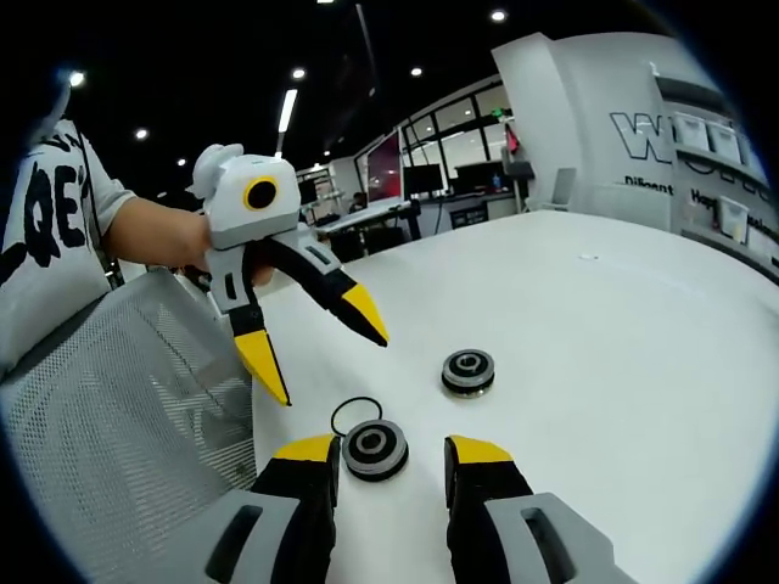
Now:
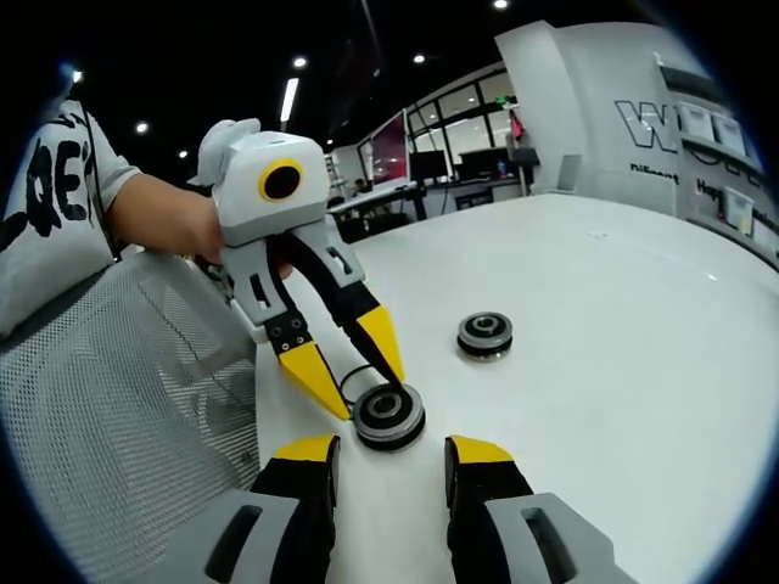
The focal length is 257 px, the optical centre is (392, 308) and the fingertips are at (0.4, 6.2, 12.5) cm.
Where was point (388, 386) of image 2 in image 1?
[374, 422]
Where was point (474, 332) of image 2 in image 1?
[457, 371]
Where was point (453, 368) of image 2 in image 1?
[437, 403]
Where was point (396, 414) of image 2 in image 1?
[381, 450]
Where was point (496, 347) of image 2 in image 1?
[478, 385]
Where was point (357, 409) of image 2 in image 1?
[346, 443]
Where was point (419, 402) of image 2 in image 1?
[402, 438]
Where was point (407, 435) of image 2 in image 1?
[392, 468]
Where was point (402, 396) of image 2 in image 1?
[386, 432]
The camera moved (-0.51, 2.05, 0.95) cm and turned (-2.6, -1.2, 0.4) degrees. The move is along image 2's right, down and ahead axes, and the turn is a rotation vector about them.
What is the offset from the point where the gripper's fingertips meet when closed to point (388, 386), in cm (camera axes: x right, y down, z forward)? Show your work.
Same point in image 1: (374, 422)
Lens distortion: too large to triangulate
Estimated depth: about 15.2 cm
Right of the camera = (x - centre x) * depth / focal length = (388 - 392) * 15.2 / 257 = -0.2 cm
Down from the camera = (y - centre y) * depth / focal length = (386 - 308) * 15.2 / 257 = 4.6 cm
Offset = (right, down, depth) - fingertips = (-0.2, 4.6, 15.2) - (0.4, 6.2, 12.5) = (-0.6, -1.6, 2.7) cm
Between the fingers? no
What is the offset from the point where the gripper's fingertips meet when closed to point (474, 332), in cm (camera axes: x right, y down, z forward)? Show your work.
Same point in image 1: (457, 371)
Lens distortion: small
Corrected for the turn = (457, 371) rotated by (2.6, 1.2, -0.4) degrees = (462, 359)
Parallax in y = 359 - 332 = 27 px
Pixels from centre = 359 - 308 = 51 px
Depth = (focal length * move down - pixels from centre * move ahead) / parallax = (257 * 2.05 - 51 * 0.95) / 27 = (526.85 - 48.45) / 27 = 478.4 / 27 = 17.7 cm
Right of the camera: about 5.8 cm
Down from the camera: about 1.7 cm
Offset = (right, down, depth) - fingertips = (5.8, 1.7, 17.7) - (0.4, 6.2, 12.5) = (5.4, -4.5, 5.2) cm
Between the fingers? no
